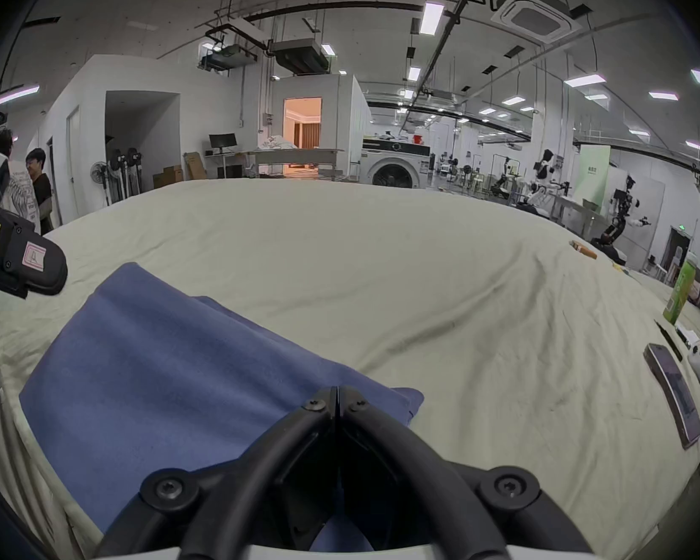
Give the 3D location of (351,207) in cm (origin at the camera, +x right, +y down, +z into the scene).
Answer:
(0.4, -16.4, 53.3)

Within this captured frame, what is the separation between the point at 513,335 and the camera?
185 mm

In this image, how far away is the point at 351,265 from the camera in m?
0.28

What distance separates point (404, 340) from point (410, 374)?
0.03 metres

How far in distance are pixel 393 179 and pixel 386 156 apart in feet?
1.07

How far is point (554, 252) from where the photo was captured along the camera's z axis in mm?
414

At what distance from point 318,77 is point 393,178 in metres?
5.66

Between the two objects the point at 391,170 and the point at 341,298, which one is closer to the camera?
the point at 341,298

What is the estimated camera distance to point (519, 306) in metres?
0.23

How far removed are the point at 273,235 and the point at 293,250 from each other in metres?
0.07

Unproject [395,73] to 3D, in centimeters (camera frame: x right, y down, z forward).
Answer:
(148.8, -656.8, 576.5)

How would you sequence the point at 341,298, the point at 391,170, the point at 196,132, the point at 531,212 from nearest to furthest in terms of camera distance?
the point at 341,298
the point at 391,170
the point at 531,212
the point at 196,132

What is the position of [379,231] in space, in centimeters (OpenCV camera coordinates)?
(4.9, -8.0, 39.1)

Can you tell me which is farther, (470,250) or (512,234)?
(512,234)

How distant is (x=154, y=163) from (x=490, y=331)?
674.1cm

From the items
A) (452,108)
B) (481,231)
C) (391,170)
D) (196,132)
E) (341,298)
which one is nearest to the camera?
(341,298)

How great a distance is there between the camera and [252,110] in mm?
5062

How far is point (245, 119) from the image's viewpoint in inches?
203.55

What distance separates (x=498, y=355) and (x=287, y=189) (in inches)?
29.49

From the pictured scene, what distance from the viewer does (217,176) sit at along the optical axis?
16.887 ft

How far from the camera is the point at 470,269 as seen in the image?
29.6 cm

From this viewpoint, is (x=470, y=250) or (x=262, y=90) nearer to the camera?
(x=470, y=250)

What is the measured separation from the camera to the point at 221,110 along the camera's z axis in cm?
463.0
